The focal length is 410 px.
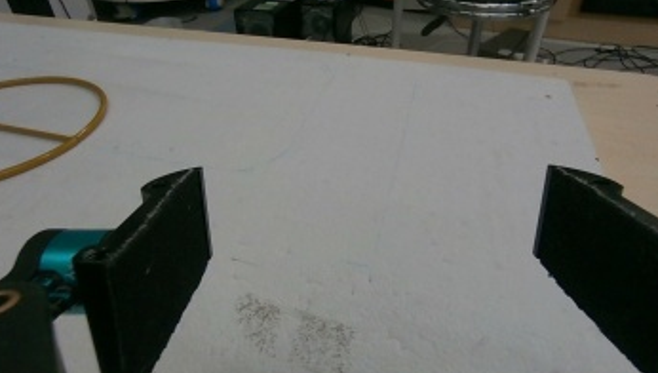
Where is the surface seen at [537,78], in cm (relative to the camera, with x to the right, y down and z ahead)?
(17.9, -9.3, 35.1)

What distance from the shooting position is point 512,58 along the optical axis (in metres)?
1.892

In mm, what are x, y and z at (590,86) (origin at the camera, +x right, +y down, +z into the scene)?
(244, -93, 381)

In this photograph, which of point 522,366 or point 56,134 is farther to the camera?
point 56,134

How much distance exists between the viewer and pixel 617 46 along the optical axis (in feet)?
6.893

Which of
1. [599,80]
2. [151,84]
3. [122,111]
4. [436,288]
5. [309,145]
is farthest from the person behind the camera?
[599,80]

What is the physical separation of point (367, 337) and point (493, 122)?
0.642 feet

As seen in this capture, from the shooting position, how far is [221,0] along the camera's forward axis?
2.761 m

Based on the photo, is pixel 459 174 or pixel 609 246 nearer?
pixel 609 246

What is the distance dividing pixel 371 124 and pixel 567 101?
0.161 m

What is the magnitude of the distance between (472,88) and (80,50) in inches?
15.28

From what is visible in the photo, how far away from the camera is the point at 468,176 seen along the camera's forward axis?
24.8cm

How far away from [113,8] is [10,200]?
2796 mm

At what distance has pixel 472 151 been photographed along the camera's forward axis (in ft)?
0.880

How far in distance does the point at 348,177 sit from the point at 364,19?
2.459 m

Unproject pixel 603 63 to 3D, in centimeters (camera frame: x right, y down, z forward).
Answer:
(130.4, -58.3, 193.0)

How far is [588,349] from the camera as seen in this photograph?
0.162 metres

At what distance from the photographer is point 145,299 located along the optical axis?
72 mm

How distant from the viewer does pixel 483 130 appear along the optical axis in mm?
288

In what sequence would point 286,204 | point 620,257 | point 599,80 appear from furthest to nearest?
1. point 599,80
2. point 286,204
3. point 620,257

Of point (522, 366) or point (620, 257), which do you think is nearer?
point (620, 257)

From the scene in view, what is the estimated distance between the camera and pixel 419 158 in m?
0.263

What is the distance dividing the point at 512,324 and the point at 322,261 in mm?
86
